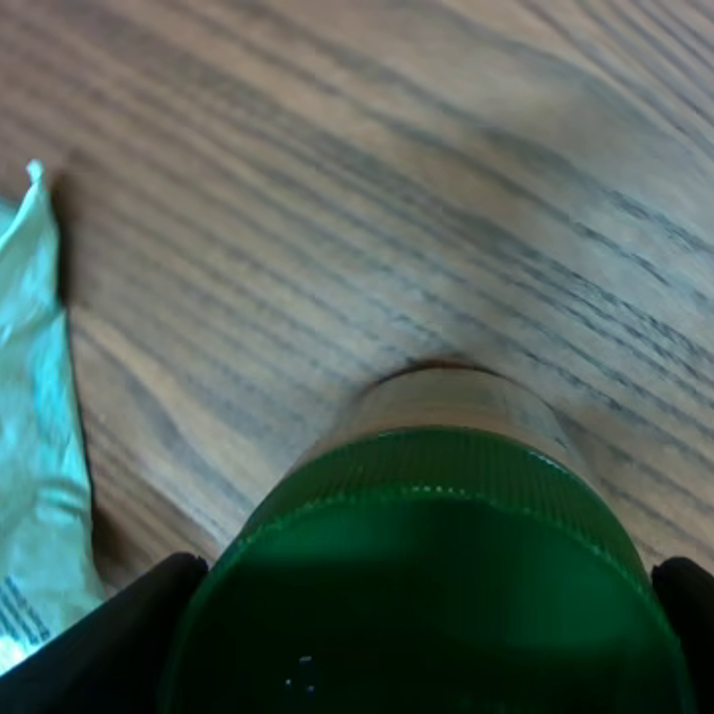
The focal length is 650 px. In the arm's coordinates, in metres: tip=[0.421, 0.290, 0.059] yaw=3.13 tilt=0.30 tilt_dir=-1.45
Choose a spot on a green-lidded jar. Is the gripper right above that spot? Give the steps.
Green-lidded jar: pixel (427, 584)
Where the gripper would land: (448, 462)
Error right in the picture ≈ 0.001 m
Error up in the picture ≈ 0.012 m (measured in the arm's xy plane; from this camera angle, the point appears below the landing spot)
Picture right, in the arm's axes = (cos(yaw), sin(yaw)) = (cos(3.13), sin(3.13)) = (-1.000, 0.012)
Picture up, in the arm's axes = (-sin(yaw), cos(yaw)) = (-0.012, -1.000)
Move = error right × picture right + error up × picture up = 0.001 × (-1.000, 0.012) + 0.012 × (-0.012, -1.000) = (-0.001, -0.012) m
New position = tip + move = (0.421, 0.290) + (-0.001, -0.012) = (0.420, 0.278) m
Distance to move = √((-0.001)² + (-0.012)²) = 0.012 m
Lined up (within 0.02 m)? 0.012 < 0.02, so yes
